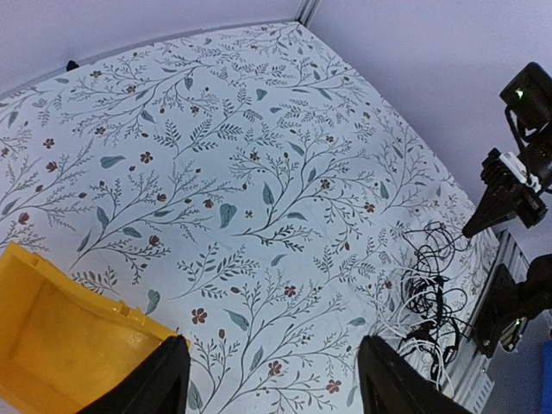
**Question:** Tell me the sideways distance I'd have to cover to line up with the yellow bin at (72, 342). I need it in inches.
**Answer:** left 7.7 inches

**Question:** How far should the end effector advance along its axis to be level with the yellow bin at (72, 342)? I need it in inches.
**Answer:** approximately 3.0 inches

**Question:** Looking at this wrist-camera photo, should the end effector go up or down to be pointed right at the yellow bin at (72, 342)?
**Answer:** down

